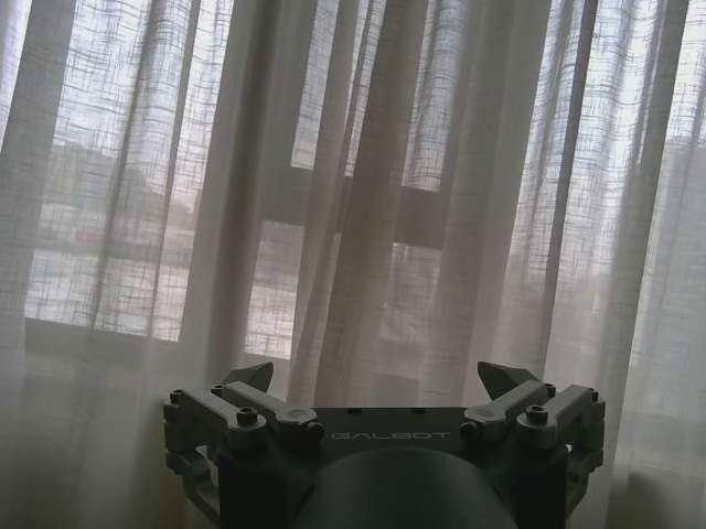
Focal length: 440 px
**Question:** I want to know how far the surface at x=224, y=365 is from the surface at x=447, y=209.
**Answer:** I get 50.7 cm.

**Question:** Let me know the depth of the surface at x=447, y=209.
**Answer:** Approximately 82.1 cm.

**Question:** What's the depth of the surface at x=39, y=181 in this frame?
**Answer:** The camera is 78.7 cm from the surface at x=39, y=181.

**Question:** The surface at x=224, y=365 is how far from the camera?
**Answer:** Close to 80.9 cm.

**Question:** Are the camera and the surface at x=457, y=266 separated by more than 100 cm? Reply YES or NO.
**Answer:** NO.

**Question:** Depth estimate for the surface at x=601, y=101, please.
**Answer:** Its depth is about 86.8 cm.

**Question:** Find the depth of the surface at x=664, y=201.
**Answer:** It's about 88.1 cm away.

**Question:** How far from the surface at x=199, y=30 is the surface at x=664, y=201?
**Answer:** Around 99.1 cm.

